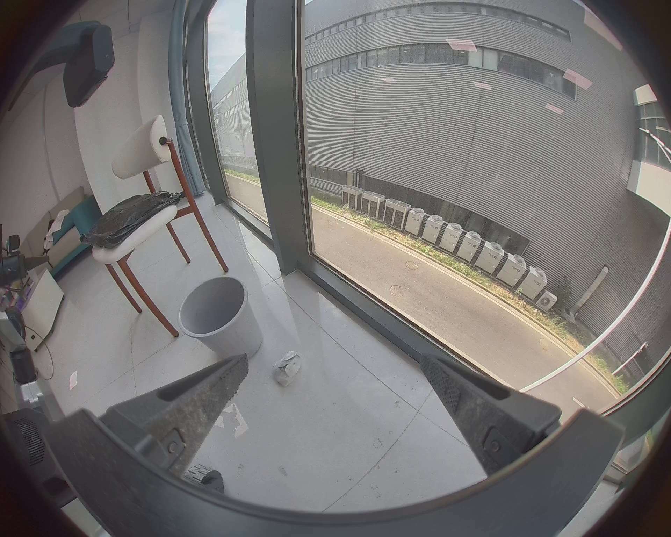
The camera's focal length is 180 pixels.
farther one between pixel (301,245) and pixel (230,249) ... pixel (230,249)
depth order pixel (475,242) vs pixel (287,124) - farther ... pixel (287,124)
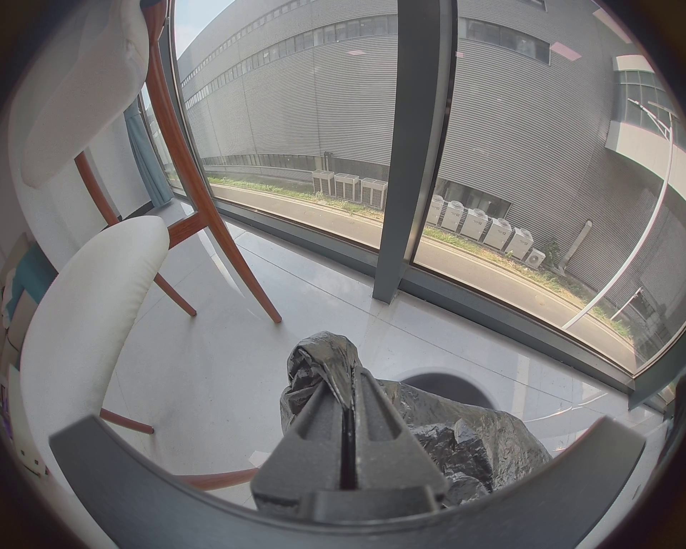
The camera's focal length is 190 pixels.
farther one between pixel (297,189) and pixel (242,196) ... pixel (242,196)
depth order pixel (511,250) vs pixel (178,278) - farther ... pixel (178,278)
